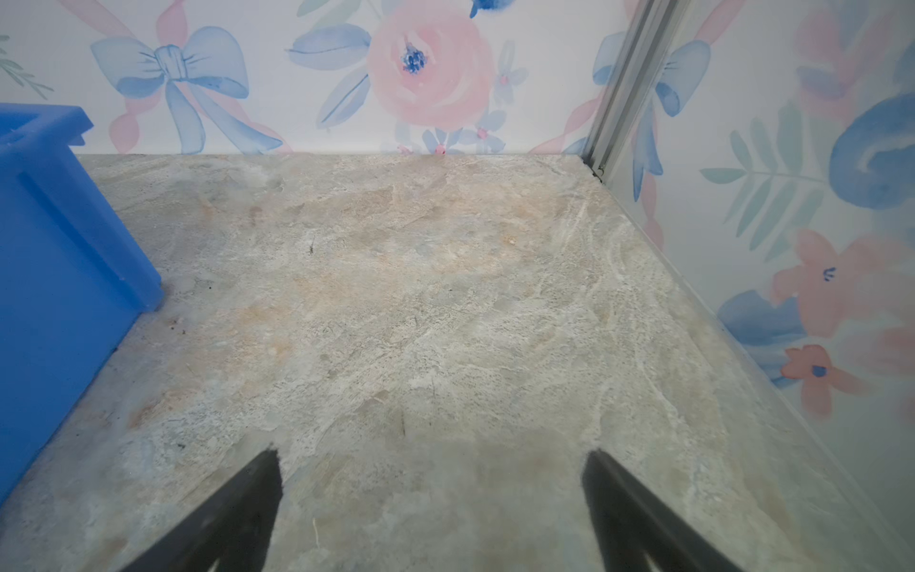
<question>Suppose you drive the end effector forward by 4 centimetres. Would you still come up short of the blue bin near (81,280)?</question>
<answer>yes</answer>
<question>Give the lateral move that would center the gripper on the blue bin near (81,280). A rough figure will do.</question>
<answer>left: 21 centimetres</answer>
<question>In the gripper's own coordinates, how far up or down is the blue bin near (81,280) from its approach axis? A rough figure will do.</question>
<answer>up: 1 centimetre</answer>
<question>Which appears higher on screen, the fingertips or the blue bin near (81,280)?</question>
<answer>the blue bin near (81,280)</answer>
